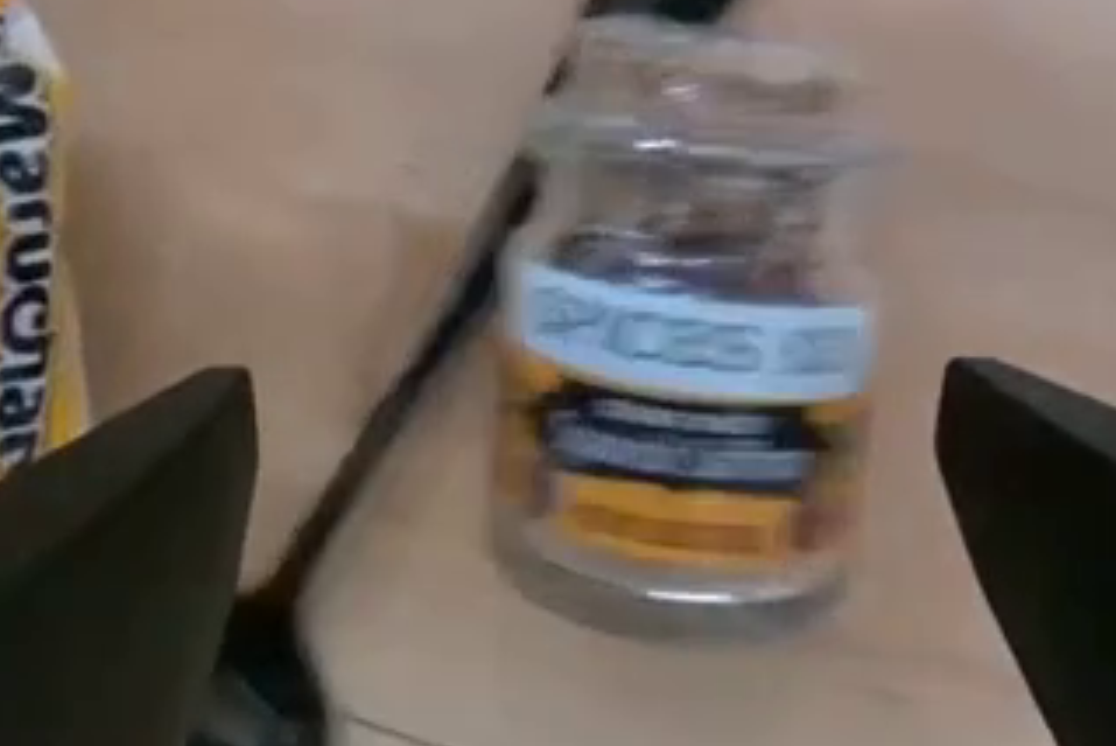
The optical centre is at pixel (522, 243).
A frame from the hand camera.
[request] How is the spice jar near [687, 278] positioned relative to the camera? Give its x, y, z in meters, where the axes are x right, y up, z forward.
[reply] (0.016, -0.005, 0.106)
